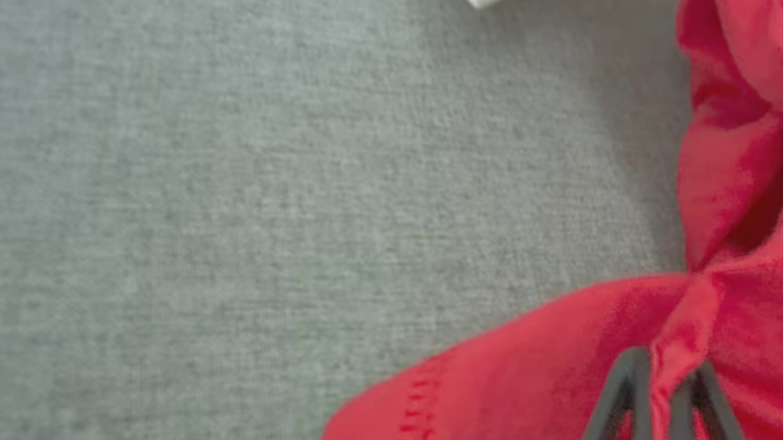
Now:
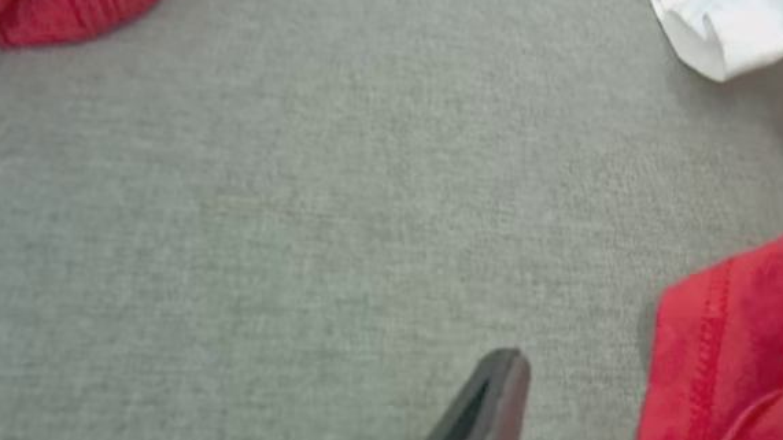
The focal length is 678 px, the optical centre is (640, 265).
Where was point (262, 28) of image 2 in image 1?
out of view
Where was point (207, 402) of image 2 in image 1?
out of view
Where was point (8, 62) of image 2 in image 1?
out of view
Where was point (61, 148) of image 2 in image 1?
out of view
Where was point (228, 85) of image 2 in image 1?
out of view
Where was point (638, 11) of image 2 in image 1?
out of view
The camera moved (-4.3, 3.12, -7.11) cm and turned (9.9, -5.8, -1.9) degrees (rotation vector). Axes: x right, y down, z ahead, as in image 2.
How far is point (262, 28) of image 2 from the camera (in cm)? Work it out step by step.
Same point in image 1: out of view, so can't triangulate
Estimated depth ≈ 18.6 cm
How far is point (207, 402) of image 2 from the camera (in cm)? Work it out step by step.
Same point in image 1: out of view, so can't triangulate
Estimated depth ≈ 12.6 cm
